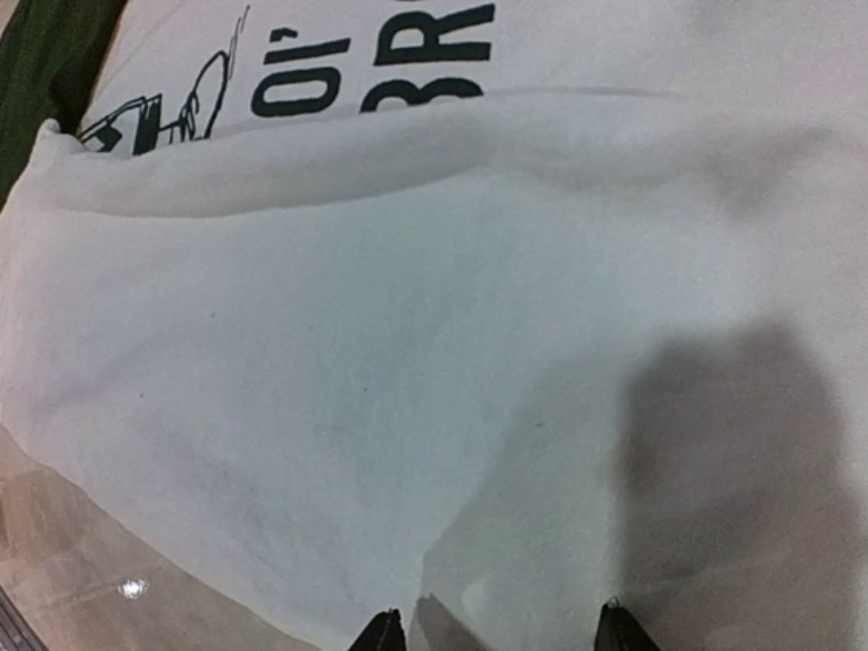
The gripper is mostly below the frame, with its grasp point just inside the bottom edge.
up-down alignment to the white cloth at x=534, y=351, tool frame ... 2in up
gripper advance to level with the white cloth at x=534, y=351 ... 1in
